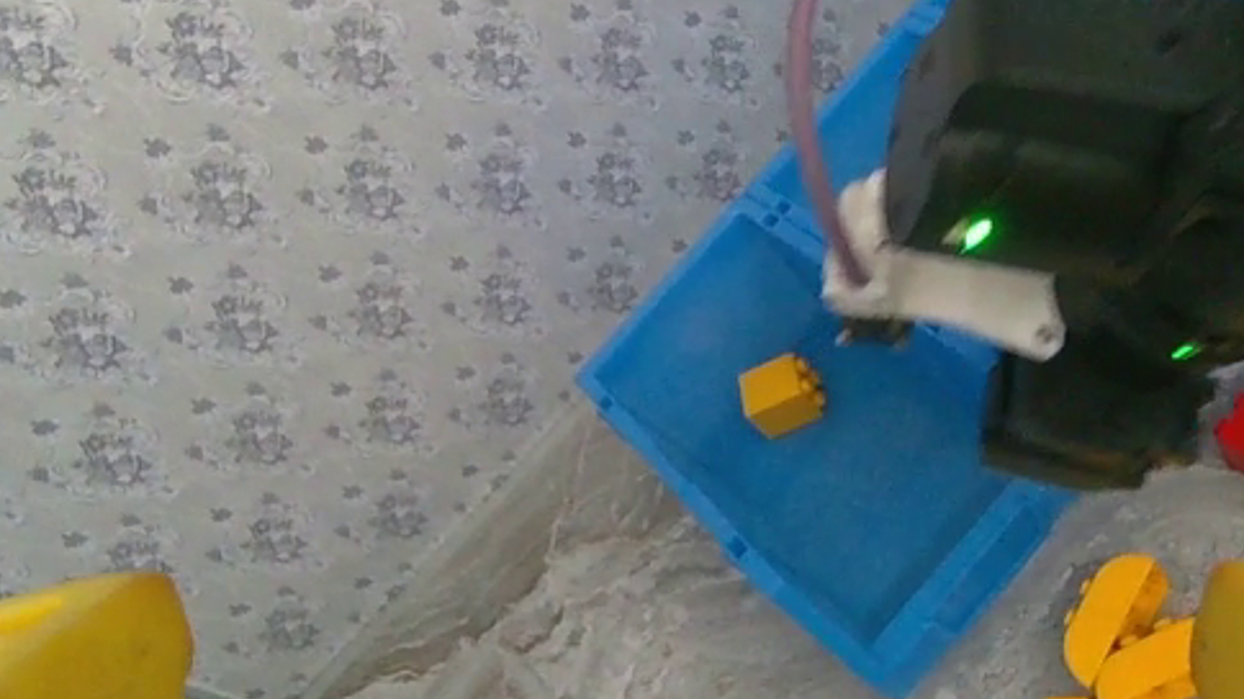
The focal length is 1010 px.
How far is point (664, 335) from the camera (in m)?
0.613
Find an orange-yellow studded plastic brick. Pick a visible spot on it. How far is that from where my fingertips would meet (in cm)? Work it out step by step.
Where the fingertips would meet: pixel (684, 625), depth ≈ 9.3 cm
Orange-yellow studded plastic brick: pixel (780, 397), depth ≈ 60.8 cm
Ahead = object depth - fingertip depth = 60.8 - 9.3 = 51.5 cm
Right of the fingertips ≈ 6.5 cm
Down from the fingertips ≈ 5.6 cm
Total distance = √(ahead² + right² + down²) = √(51.5² + 6.5² + 5.6²) = 52.2 cm
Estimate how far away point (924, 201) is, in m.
0.238
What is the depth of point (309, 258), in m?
0.636
